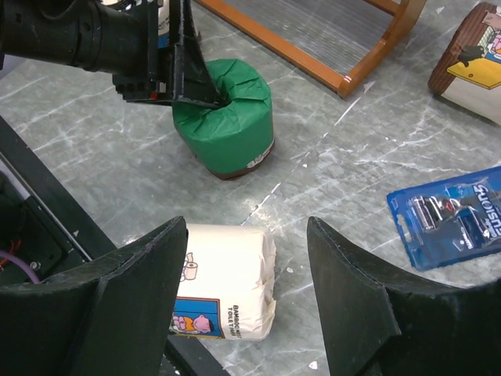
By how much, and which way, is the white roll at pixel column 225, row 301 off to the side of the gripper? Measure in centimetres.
left 2.3 cm
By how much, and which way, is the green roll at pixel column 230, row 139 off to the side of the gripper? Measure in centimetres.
left 2.4 cm
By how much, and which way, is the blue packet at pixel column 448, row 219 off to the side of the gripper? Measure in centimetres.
right 23.9 cm
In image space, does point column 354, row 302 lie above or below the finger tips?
below
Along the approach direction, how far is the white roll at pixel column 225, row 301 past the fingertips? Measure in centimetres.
1.7 cm
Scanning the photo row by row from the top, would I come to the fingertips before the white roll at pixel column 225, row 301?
yes
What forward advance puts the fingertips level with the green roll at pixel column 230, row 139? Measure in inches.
6.8 in
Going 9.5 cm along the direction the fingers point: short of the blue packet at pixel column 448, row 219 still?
yes
